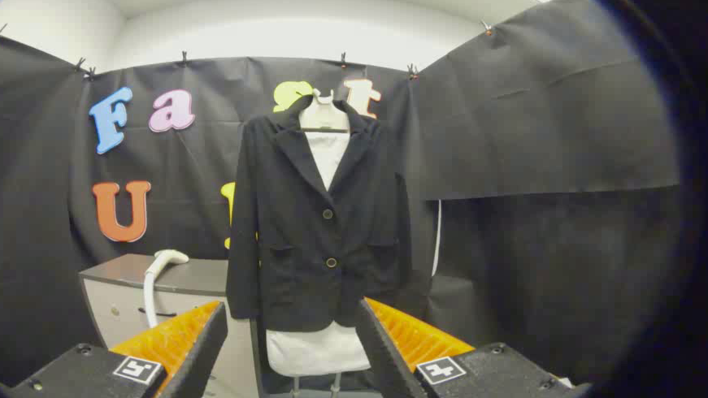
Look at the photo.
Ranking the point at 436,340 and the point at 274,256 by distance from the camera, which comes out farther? The point at 274,256 sits farther back.
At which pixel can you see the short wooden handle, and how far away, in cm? I don't see any short wooden handle in this image.
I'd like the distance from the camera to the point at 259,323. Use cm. 55.3 cm or so.
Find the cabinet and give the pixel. 175,296
